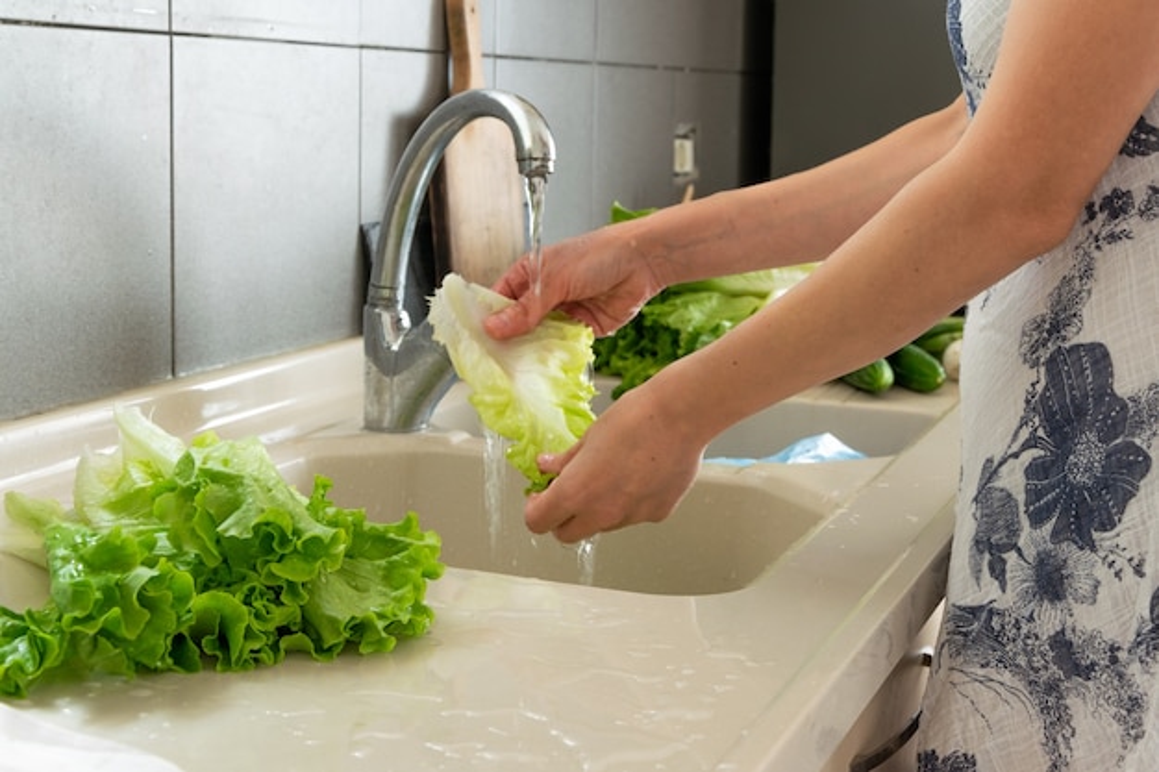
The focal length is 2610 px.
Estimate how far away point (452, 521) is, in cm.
207.6
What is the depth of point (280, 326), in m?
2.125
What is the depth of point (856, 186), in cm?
188.8
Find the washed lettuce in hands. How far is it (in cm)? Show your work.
Location: (519, 374)
Edge pixels: (445, 276), (571, 445)
Span in the image = sqrt((571 - 445)^2 + (445 - 276)^2) = 211 px
Physical span: about 14.7 cm
Depth = focal length * physical span / span in the image = 2610 * 14.7 / 211 = 181.8 cm
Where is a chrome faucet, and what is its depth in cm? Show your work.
Location: (386, 315)
Edge pixels: (374, 430), (486, 89)
Span in the image = sqrt((486 - 374)^2 + (430 - 89)^2) = 359 px
Physical span: about 28.3 cm
Depth = focal length * physical span / span in the image = 2610 * 28.3 / 359 = 205.7 cm
